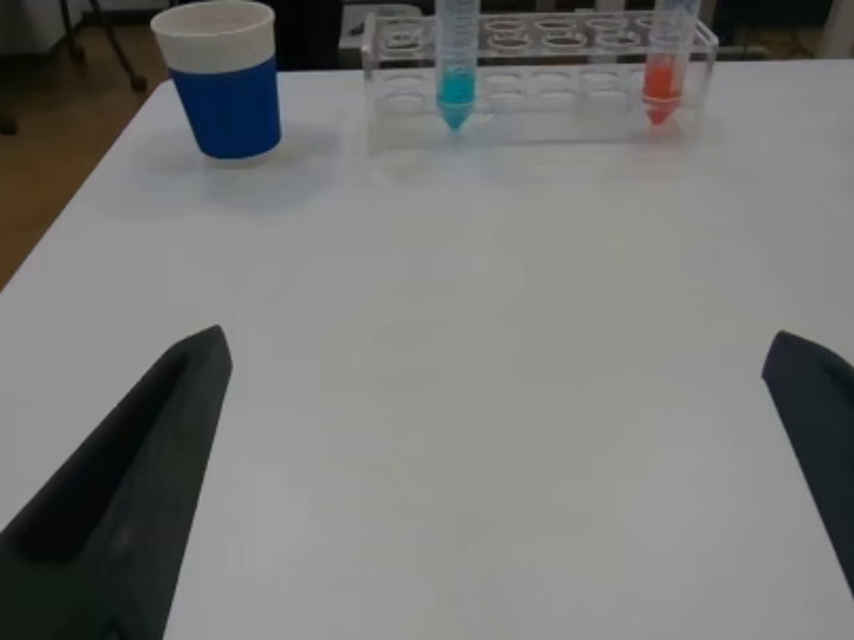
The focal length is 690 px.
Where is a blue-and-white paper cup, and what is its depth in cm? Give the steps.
Location: (217, 43)
Opposite edges: (174, 83), (273, 77)
Size in pixels = sqrt((273 - 174)**2 + (83 - 77)**2) = 99 px
Physical size ~ 6.3 cm
Distance = focal length * physical size / size in pixels = 690 * 6.3 / 99 = 43.9 cm
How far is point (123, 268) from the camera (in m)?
0.39
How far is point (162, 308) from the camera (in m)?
0.37
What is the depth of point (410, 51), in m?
0.50
